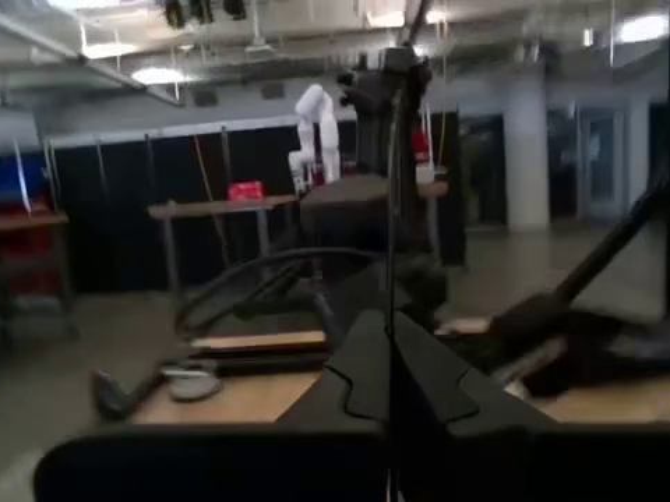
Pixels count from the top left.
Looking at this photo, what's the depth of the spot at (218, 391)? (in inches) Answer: 23.5 in
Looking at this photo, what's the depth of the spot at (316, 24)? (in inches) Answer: 166.3 in
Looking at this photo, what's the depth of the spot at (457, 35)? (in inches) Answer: 170.4 in
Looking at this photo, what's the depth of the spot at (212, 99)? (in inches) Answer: 185.9 in
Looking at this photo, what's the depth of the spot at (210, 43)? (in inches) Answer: 176.1 in
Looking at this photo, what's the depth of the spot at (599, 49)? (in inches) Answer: 174.3 in
